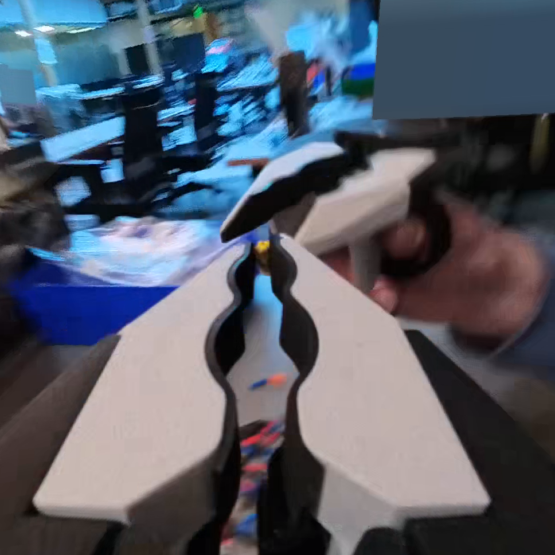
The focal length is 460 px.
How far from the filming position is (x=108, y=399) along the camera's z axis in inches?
3.07

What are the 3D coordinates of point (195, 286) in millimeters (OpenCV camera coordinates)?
(-20, 2, 109)

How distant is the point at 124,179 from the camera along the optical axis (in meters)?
2.442

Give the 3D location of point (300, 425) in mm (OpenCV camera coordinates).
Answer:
(4, 24, 74)

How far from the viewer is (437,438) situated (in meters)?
0.072

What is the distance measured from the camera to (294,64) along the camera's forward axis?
1.829 meters

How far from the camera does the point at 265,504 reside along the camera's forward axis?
368mm

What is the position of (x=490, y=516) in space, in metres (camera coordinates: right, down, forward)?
(0.029, 0.032, 0.062)

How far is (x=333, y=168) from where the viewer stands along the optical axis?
237 millimetres

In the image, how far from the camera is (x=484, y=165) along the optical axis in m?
1.925

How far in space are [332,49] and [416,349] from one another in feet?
11.989

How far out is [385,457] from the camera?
0.069 m

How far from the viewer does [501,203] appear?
95.06 inches
